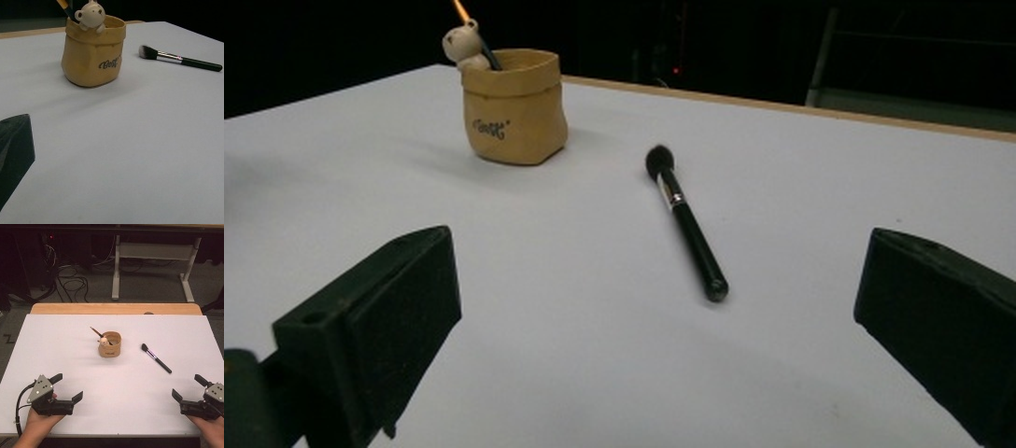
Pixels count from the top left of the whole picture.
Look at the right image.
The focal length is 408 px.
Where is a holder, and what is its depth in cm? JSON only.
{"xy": [512, 107], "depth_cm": 30.3}
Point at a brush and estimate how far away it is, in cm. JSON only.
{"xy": [688, 226], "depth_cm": 22.8}
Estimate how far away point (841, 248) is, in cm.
22.4
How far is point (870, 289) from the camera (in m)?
0.081
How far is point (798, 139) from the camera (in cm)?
35.4
